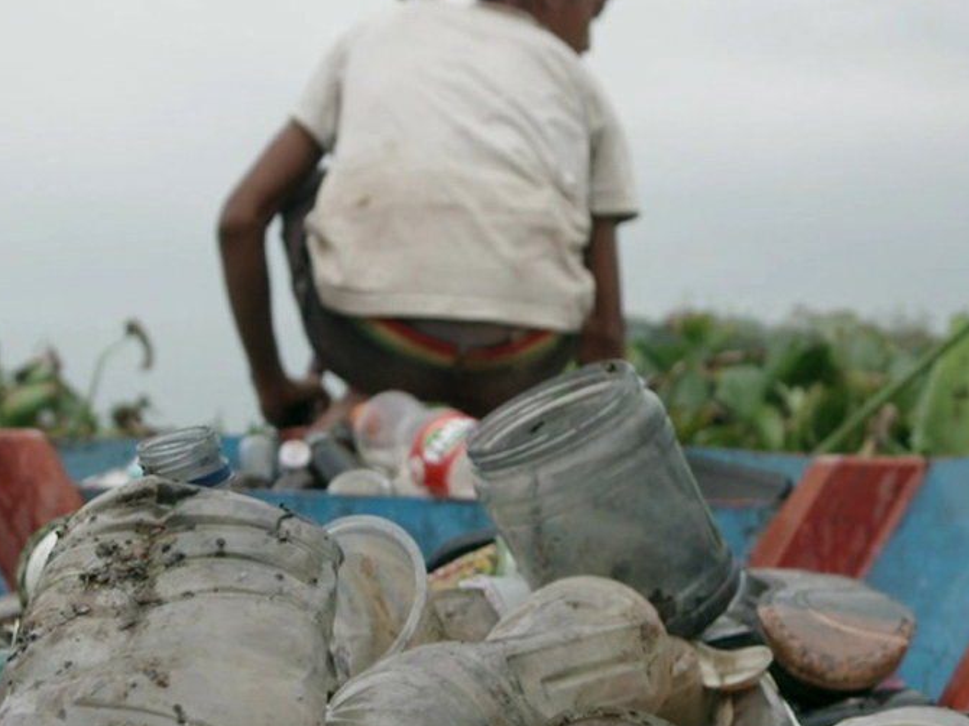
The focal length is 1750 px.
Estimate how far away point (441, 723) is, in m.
0.617
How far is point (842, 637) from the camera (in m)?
0.864
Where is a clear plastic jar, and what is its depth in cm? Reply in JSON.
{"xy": [603, 495], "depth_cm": 85.7}
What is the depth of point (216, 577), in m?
0.549
